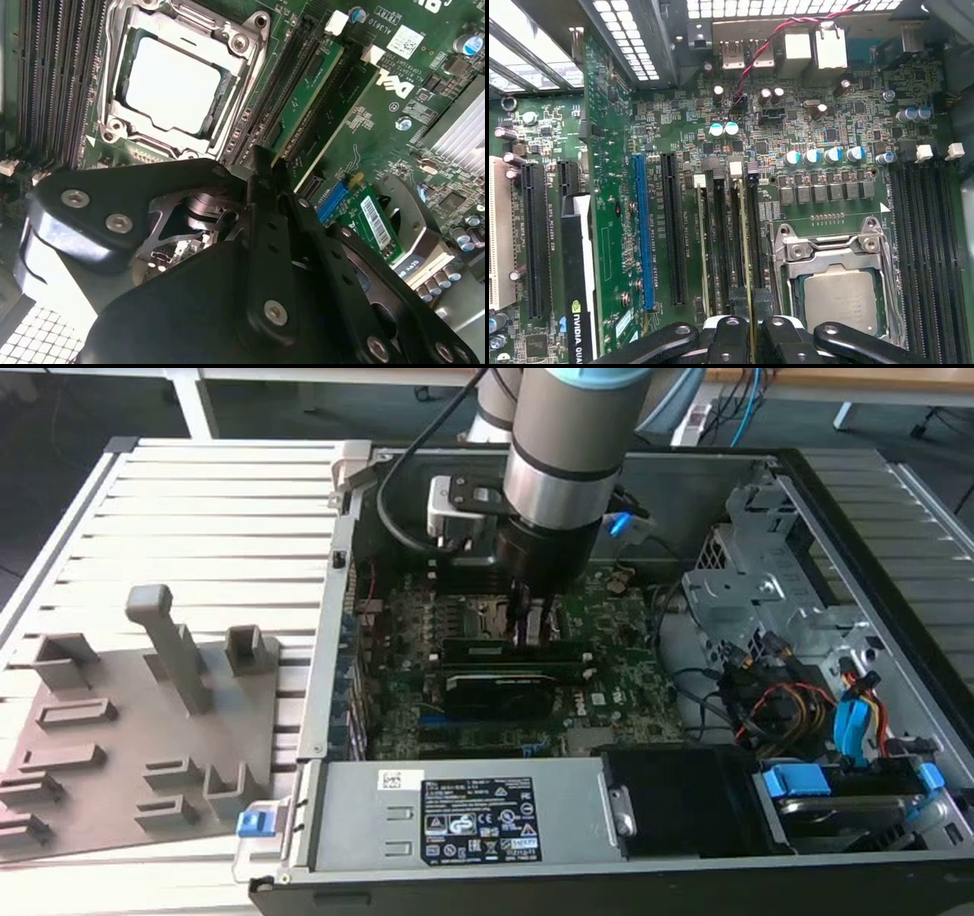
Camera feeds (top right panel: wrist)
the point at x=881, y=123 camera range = 0.195 m
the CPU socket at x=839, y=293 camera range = 0.180 m
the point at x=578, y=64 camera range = 0.122 m
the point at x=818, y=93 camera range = 0.195 m
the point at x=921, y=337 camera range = 0.186 m
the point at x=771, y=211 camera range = 0.188 m
